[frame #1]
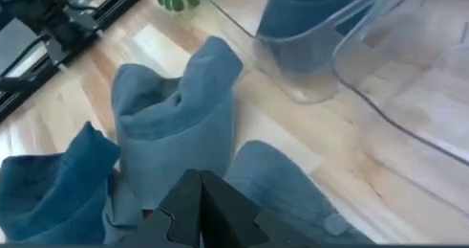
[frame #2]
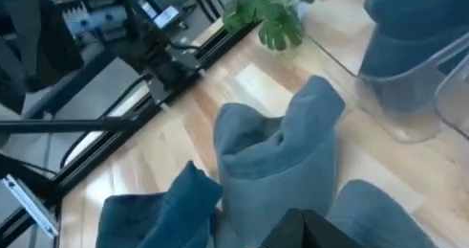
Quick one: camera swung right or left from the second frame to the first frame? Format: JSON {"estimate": "right"}
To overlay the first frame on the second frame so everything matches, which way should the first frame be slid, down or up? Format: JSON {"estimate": "down"}
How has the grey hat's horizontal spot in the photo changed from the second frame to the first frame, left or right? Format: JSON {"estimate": "left"}
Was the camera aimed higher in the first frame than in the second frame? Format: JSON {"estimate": "no"}
